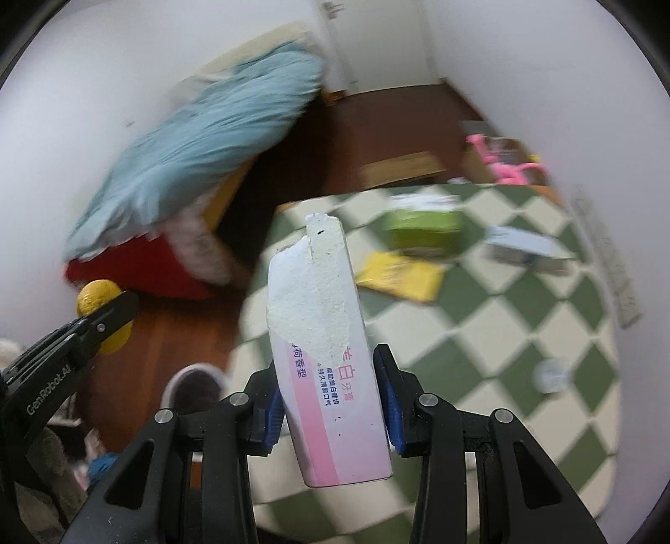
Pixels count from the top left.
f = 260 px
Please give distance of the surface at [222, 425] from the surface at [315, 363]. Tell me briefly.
Best guess: 0.041 metres.

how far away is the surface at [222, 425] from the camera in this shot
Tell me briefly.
Close to 0.064 metres.

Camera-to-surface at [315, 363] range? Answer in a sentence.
I'd estimate 0.091 metres.

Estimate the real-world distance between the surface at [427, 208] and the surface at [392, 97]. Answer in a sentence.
They're about 2.106 metres apart.

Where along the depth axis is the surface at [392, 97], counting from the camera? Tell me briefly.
Close to 1.749 metres.

